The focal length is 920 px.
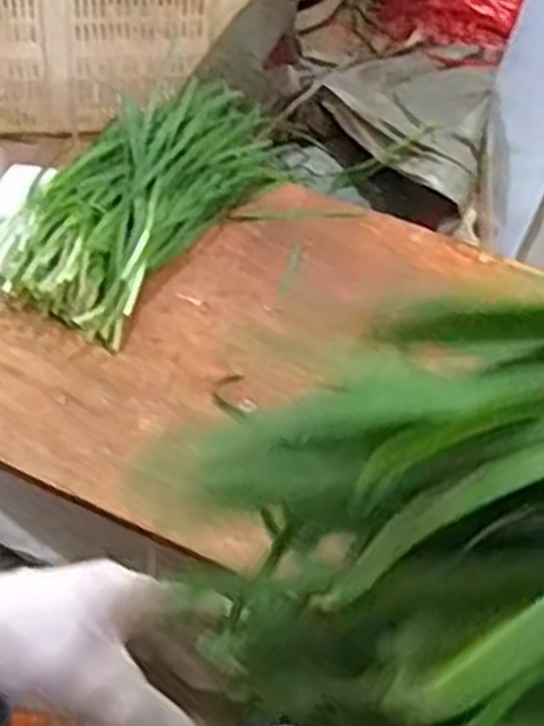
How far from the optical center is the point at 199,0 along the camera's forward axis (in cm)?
118.8

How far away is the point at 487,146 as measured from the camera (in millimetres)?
1267

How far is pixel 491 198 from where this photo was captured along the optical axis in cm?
121.6

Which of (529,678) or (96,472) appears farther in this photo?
(96,472)

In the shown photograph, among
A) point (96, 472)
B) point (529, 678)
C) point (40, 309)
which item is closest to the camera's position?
point (529, 678)

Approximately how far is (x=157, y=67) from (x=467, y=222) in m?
0.487

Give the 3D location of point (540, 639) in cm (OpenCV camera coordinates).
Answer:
(6.3, 6.4, 23.4)

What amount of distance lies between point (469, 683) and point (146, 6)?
1.124 m

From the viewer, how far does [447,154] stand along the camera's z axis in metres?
1.260

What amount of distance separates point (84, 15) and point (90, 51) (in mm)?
65

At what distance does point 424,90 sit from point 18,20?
0.610 metres

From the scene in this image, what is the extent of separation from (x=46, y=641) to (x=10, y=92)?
1069 mm

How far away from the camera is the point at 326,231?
899 millimetres

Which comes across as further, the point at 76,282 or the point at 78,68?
the point at 78,68

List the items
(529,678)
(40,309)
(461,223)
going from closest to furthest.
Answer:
(529,678) < (40,309) < (461,223)

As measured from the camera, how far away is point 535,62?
1103 mm

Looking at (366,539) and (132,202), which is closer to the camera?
(366,539)

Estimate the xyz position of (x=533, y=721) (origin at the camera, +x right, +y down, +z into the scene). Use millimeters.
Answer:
(74, 101, 286)

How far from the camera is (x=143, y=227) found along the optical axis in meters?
0.806

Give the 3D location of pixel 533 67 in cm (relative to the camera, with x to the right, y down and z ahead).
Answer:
(31.6, -35.7, 110.7)

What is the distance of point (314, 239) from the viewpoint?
2.936ft

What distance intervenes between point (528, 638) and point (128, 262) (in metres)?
0.603

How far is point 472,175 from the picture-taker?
1.261 m
